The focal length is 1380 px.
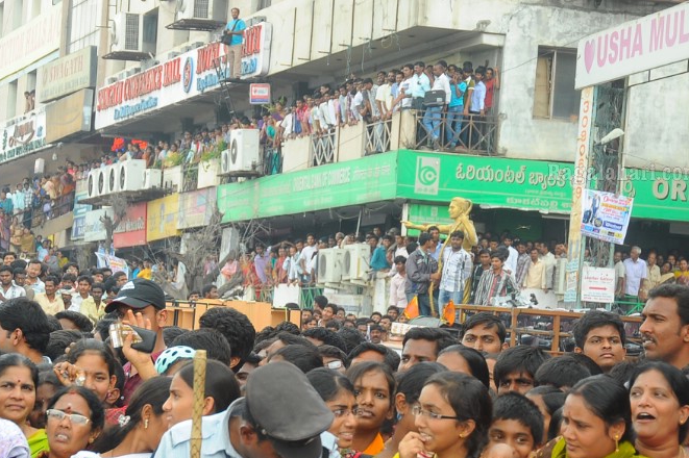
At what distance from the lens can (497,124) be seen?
2582cm

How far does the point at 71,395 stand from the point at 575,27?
21815mm

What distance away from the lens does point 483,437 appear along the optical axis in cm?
515

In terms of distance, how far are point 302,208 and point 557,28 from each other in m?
6.12

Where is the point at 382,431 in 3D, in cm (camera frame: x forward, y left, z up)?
(659, -18, -97)

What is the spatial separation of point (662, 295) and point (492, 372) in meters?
1.09

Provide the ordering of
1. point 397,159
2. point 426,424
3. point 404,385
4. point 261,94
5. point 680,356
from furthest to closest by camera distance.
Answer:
point 261,94 → point 397,159 → point 680,356 → point 404,385 → point 426,424

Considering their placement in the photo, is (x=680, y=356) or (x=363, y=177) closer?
(x=680, y=356)

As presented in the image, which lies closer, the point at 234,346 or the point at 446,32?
the point at 234,346

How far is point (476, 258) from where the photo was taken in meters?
22.1

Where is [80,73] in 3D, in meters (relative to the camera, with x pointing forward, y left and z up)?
(40.58, 7.79, 4.61)

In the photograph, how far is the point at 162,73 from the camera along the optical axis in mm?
34825

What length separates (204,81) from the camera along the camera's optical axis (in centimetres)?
3254

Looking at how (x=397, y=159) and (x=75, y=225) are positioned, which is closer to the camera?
(x=397, y=159)

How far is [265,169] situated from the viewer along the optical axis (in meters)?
30.2

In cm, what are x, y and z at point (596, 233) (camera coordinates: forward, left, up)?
(1922, -346, -7)

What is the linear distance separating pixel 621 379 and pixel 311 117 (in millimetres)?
22197

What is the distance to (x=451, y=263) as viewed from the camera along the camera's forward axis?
21.3m

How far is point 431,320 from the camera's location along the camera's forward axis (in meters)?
13.9

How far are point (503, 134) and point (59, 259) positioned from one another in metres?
15.8

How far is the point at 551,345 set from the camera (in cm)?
1268

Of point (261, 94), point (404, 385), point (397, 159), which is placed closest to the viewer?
point (404, 385)

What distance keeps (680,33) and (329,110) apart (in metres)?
10.3
